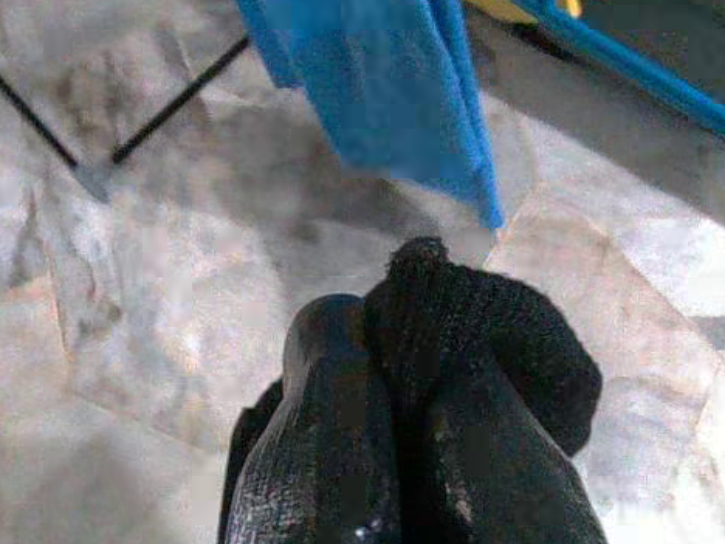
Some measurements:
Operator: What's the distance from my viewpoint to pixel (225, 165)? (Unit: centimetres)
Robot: about 92.1 centimetres
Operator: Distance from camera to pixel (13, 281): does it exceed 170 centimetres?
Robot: no
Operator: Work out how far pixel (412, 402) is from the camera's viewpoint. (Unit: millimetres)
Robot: about 70 millimetres
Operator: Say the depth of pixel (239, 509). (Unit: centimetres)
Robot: about 6.0 centimetres
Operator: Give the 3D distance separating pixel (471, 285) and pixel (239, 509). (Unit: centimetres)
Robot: about 3.9 centimetres
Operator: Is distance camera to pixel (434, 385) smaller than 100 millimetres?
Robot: yes
